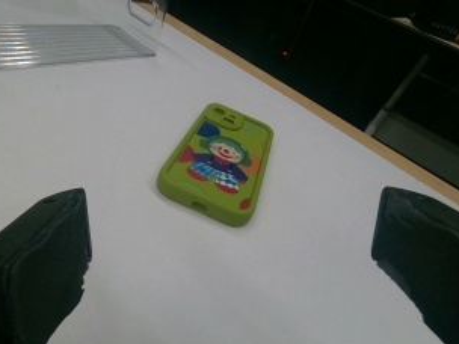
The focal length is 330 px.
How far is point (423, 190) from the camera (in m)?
0.369
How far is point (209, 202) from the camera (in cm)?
23.0
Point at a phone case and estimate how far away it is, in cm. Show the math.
Location: (212, 174)
Edge pixels: (180, 145), (262, 181)
Apparent span = √((262 - 180)² + (181 - 145)²) = 90 px
Physical span ≈ 7.3 cm
Distance = focal length · physical span / apparent span = 330 · 7.3 / 90 = 26.8 cm
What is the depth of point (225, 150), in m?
0.285
